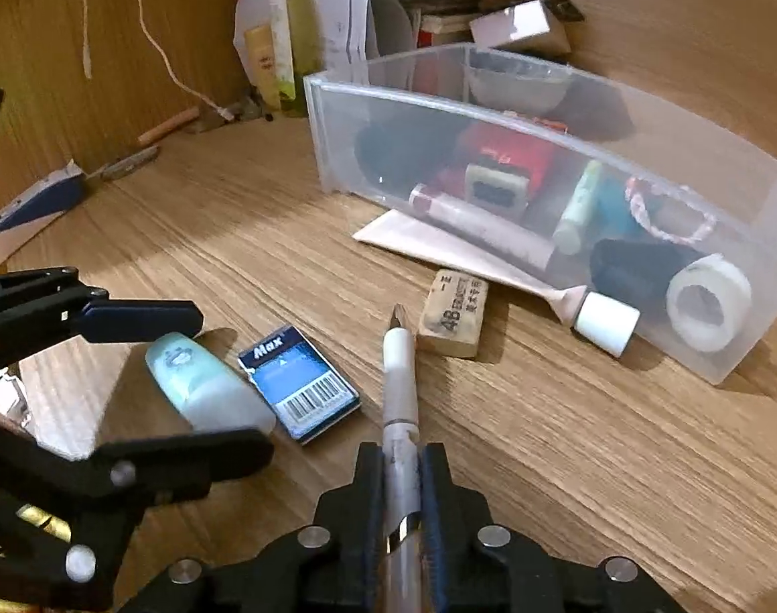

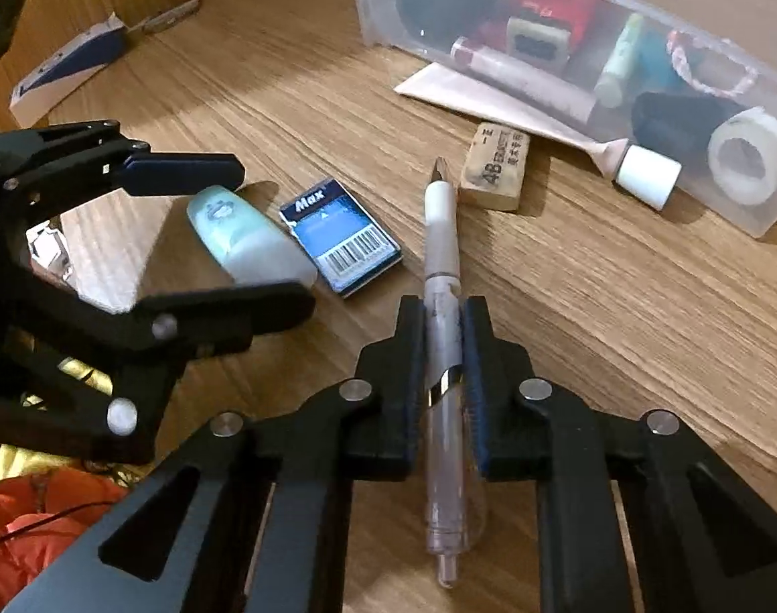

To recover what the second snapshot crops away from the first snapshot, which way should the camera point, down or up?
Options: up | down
up
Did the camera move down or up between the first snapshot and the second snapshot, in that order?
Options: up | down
down
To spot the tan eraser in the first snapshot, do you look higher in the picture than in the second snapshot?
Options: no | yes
no
